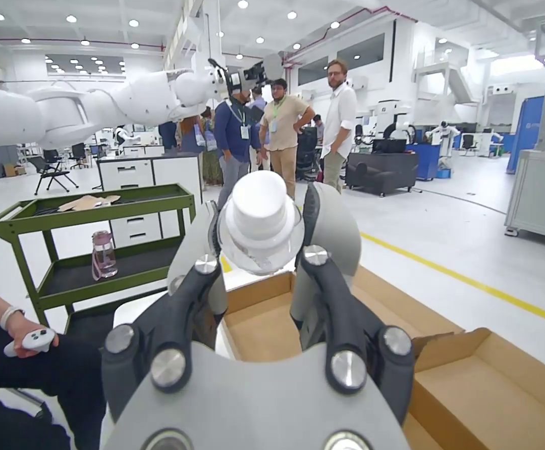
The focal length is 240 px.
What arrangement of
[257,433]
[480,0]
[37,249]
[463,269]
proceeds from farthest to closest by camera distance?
[480,0] > [37,249] > [463,269] > [257,433]

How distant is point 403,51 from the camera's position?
4.144 metres

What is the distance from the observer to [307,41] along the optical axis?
525.4 cm

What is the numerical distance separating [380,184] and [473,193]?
1327 millimetres

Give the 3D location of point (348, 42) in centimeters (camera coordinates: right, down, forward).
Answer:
(167.1, -403.0, 492.6)

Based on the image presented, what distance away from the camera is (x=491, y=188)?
3.404m

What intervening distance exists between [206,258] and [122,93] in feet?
1.909

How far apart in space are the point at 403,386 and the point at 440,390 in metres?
0.420

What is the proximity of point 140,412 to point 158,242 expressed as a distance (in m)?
1.414

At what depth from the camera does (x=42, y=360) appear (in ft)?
1.952

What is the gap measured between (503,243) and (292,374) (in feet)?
8.950

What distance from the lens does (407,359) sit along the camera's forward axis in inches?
2.67

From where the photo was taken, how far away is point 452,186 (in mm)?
3665

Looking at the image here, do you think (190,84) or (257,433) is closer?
(257,433)

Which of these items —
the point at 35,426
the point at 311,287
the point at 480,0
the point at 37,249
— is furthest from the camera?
the point at 480,0

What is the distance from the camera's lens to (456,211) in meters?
2.715

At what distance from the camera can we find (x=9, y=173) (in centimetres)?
389.1

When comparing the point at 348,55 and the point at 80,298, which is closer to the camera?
the point at 80,298

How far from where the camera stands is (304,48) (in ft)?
17.470

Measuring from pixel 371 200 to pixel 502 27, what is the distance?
374.8cm

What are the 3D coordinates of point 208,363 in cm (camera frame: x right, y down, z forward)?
(-1.6, 3.4, 6.2)

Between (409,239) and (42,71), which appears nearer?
(409,239)

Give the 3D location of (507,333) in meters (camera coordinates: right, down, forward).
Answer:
(1.158, 0.543, 1.163)
